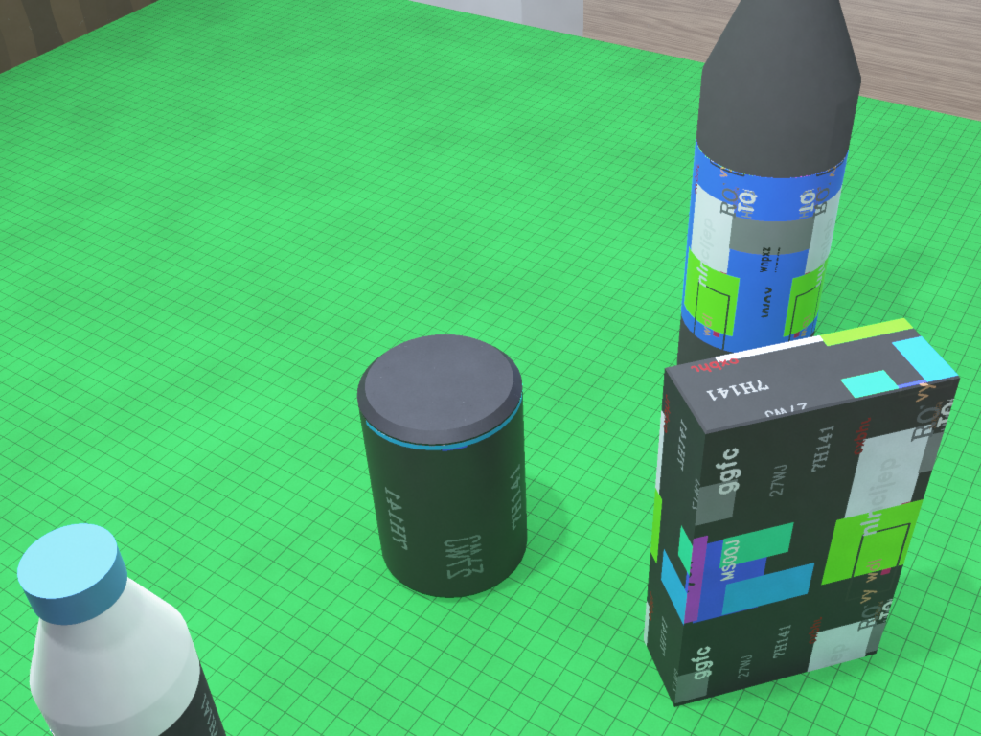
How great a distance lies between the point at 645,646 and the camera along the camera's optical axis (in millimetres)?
501

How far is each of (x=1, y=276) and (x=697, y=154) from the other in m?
0.49

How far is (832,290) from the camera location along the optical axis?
706 mm

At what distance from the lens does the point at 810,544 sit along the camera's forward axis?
0.43 m

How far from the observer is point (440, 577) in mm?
513

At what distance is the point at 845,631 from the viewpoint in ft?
1.55

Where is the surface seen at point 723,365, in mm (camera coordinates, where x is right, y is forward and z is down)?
(85, 397, -1)

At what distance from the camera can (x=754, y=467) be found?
1.275ft

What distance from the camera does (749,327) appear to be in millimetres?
585

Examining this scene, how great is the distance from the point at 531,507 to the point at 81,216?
0.45m

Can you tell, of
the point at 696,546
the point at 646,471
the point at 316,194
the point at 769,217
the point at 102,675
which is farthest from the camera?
the point at 316,194

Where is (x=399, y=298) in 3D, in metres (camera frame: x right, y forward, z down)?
(-0.060, 0.720, -0.046)

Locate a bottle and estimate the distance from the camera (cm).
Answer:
(108, 645), 34.4 cm

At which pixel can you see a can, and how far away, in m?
(446, 463), 0.465 m

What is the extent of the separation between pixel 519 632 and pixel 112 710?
210mm

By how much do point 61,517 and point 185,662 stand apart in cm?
24.8

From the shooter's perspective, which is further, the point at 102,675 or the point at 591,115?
the point at 591,115

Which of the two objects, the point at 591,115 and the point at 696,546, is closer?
the point at 696,546

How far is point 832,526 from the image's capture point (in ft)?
1.39
